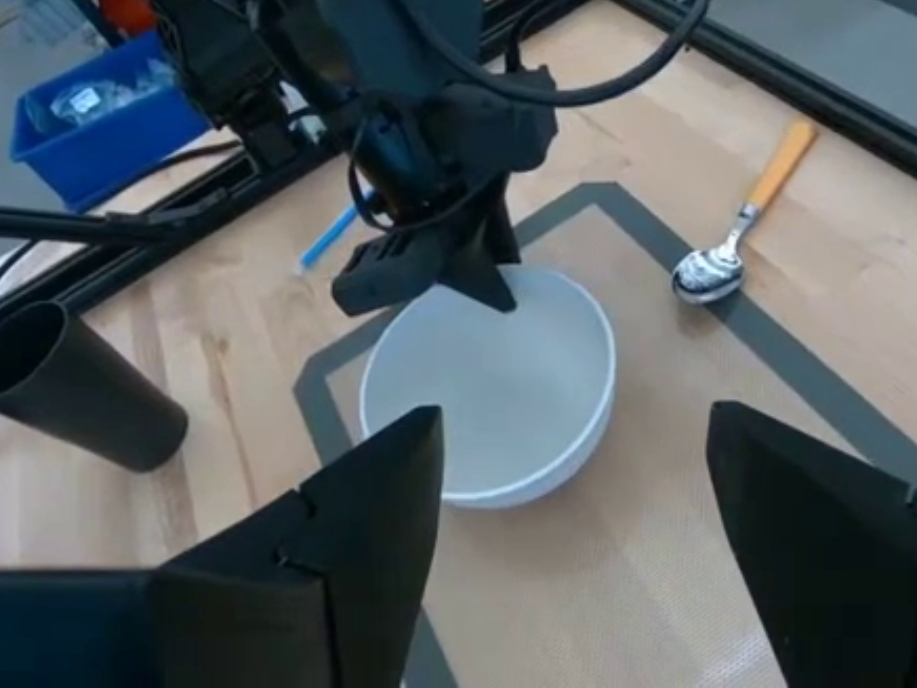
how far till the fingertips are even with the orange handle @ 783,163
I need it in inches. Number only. 15.8
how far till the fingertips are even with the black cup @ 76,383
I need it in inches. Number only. 11.5
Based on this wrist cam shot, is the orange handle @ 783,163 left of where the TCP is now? nope
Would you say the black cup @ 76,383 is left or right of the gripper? left
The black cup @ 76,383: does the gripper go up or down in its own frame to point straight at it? down
